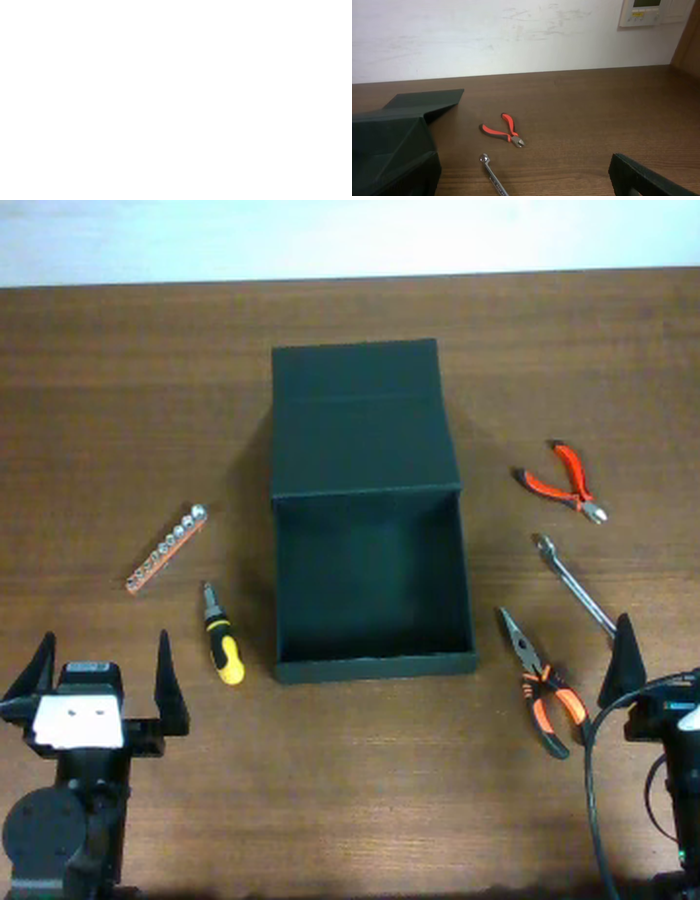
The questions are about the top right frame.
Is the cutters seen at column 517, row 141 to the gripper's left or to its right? left
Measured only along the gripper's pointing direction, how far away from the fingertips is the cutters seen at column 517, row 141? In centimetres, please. 19.8 cm
